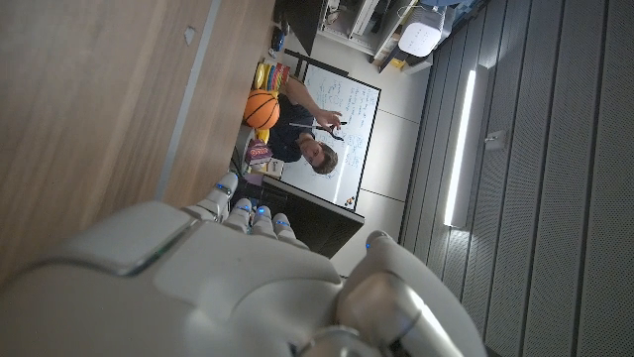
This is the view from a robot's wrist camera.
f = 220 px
Range to the spot at pixel <321, 51>? Round it. 89 inches.
Straight-line distance, the spot at pixel <360, 198> to the spot at pixel <229, 75>? Round it. 82 inches.
Camera-to-spot at pixel <250, 142> range? Round it. 28 inches.
If I'm looking through this camera, how far away is the spot at pixel <360, 198>? Round it. 91 inches.
From the camera, how far is the spot at pixel <136, 132>? Round it. 7 inches.
I'm trying to tell which is farther from the camera, the spot at pixel <494, 32> or the spot at pixel <229, 75>. The spot at pixel <494, 32>.
